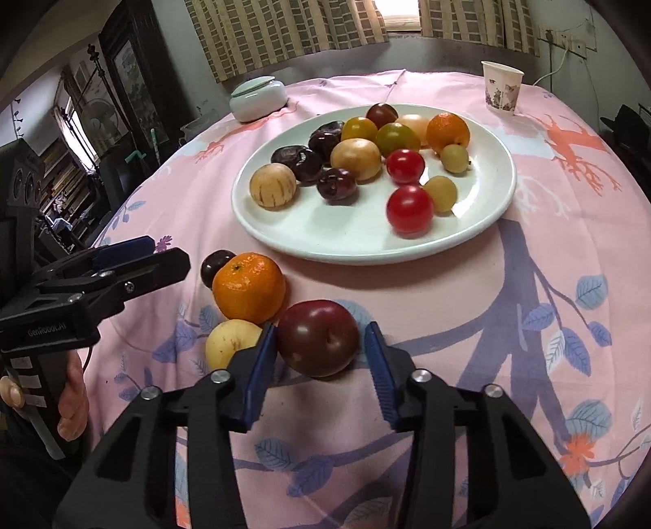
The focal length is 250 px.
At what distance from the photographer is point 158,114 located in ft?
3.729

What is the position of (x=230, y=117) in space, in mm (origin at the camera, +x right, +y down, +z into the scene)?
(-250, -407, 565)

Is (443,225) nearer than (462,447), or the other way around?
(462,447)

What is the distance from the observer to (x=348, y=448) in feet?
0.323

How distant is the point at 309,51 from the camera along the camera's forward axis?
77.3 cm

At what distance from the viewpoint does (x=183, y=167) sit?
41.0 centimetres

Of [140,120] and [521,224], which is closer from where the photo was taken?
[521,224]

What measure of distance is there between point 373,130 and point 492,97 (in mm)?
253

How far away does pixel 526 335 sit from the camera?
4.07 inches

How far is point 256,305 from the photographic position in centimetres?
13.6

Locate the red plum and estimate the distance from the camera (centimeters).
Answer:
[317, 337], 10.9 centimeters

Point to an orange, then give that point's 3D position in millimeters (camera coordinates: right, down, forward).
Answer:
[249,287], at (-41, 12, 136)

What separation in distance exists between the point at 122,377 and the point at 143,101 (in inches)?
71.59

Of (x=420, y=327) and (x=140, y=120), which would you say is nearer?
(x=420, y=327)

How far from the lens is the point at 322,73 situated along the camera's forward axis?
3.073 ft

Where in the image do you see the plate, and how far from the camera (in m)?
[480,228], 0.118 m

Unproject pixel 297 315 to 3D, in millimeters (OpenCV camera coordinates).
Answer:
(-12, 23, 115)

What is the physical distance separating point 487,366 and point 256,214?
0.659ft

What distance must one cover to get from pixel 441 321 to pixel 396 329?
27 mm

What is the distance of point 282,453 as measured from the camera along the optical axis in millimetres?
102

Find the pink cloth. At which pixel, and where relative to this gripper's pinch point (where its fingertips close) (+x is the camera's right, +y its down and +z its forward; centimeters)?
(447, 325), offset (6.9, -0.3, -0.4)
